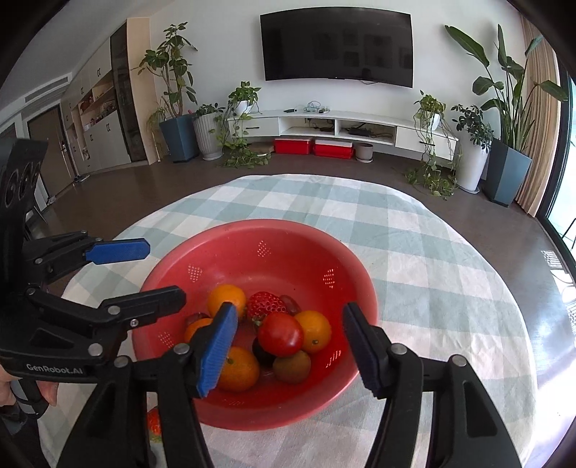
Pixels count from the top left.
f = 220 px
What depth would a depth sensor at the camera report for the spot at pixel x=222, y=192, in mm? Just the number.
411
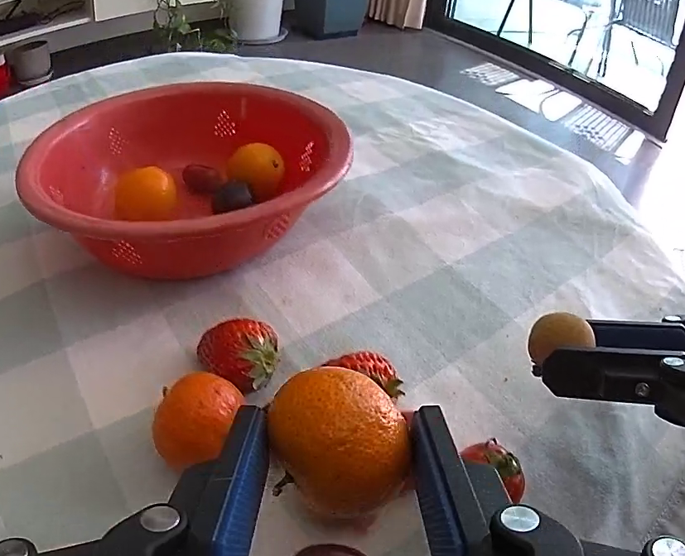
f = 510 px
What depth would a depth sensor at the camera report for the spot at pixel x=514, y=26, in mm? Just the number.
2456
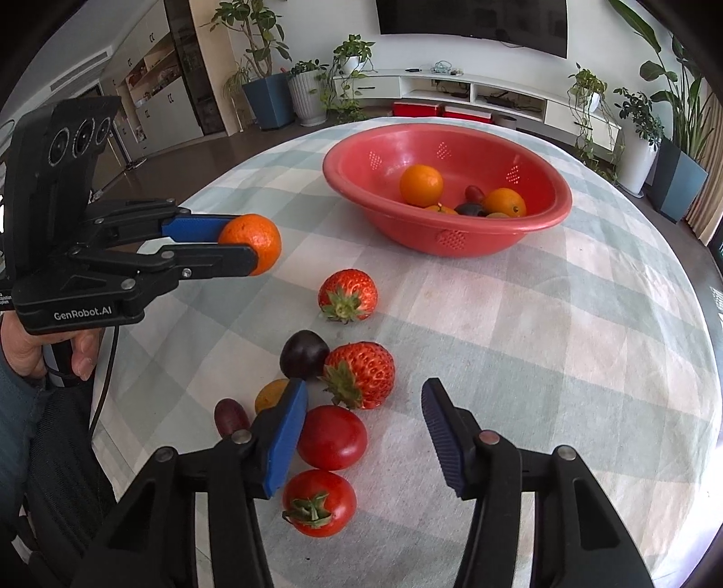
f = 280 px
What depth would a depth sensor at the camera report for the spot at pixel x=424, y=380, in mm? Just the number.
144
